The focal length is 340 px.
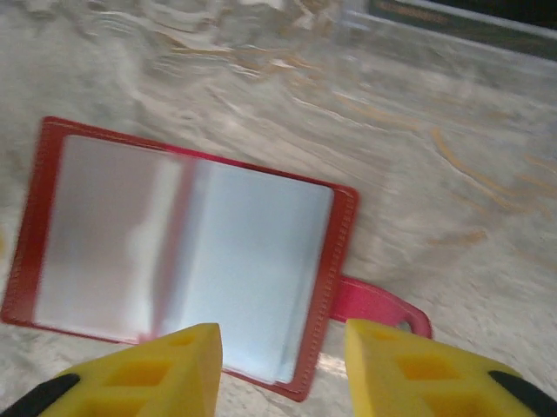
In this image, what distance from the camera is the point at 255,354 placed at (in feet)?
0.560

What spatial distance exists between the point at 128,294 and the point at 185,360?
0.435 feet

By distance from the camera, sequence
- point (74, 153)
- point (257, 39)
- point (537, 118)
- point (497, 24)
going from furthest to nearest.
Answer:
point (74, 153) → point (257, 39) → point (537, 118) → point (497, 24)

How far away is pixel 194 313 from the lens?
177 mm

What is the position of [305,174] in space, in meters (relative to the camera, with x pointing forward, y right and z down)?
(0.163, 0.012, -0.017)

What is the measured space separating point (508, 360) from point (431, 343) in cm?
10.3

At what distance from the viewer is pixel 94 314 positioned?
191mm

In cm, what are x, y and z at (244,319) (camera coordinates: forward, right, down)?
(17.1, -1.8, 5.6)

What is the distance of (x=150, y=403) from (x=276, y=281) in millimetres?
113

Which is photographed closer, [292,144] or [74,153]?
[292,144]

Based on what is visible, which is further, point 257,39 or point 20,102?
point 20,102

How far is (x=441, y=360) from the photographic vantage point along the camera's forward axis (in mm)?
70

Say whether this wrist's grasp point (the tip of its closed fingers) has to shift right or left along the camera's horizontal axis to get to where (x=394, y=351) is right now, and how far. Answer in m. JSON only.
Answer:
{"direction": "right", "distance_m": 0.023}

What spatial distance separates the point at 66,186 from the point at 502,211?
0.732ft

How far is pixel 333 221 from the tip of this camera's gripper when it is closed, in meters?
0.077

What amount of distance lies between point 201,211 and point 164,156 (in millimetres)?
36

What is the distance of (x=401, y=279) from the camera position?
0.155 metres

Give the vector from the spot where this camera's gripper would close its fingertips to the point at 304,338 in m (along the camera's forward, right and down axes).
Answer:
(0.072, 0.011, 0.028)

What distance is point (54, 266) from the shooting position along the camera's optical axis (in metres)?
0.196

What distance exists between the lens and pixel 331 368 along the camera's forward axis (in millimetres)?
163

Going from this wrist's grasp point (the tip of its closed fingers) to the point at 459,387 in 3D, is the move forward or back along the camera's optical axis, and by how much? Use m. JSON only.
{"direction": "back", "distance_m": 0.034}

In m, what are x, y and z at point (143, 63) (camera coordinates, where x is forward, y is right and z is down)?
(0.180, -0.073, -0.078)

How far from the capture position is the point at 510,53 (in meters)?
0.143

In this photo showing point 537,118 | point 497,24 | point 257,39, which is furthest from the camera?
point 257,39

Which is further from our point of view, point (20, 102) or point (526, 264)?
point (20, 102)

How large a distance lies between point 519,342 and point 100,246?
0.692 ft

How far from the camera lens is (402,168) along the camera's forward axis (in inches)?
6.04
